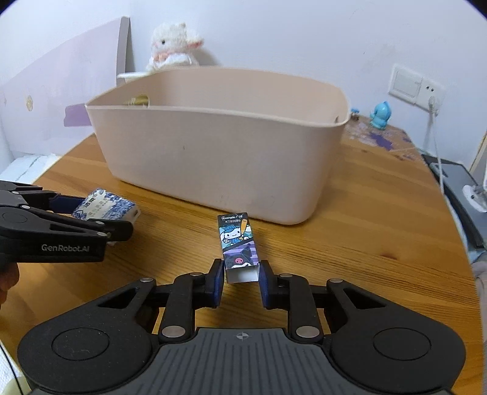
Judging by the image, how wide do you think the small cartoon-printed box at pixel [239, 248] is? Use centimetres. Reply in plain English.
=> From the image, the width of the small cartoon-printed box at pixel [239, 248] is estimated at 2.2 centimetres.
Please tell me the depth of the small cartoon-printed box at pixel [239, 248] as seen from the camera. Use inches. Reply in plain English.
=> Measured from the camera, the small cartoon-printed box at pixel [239, 248] is 5.8 inches away.
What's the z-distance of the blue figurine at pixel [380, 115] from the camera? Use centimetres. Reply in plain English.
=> The z-distance from the camera to the blue figurine at pixel [380, 115] is 43.9 centimetres.
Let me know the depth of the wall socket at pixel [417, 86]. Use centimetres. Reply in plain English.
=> The range from the camera to the wall socket at pixel [417, 86] is 39.5 centimetres.
